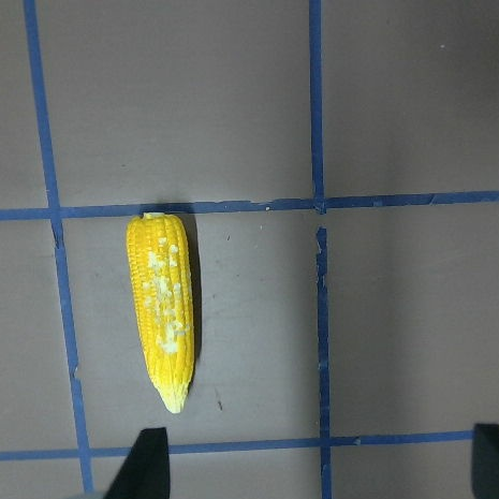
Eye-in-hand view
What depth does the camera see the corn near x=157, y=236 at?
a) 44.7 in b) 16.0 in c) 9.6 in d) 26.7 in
b
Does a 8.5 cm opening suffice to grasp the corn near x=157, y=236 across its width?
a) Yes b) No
a
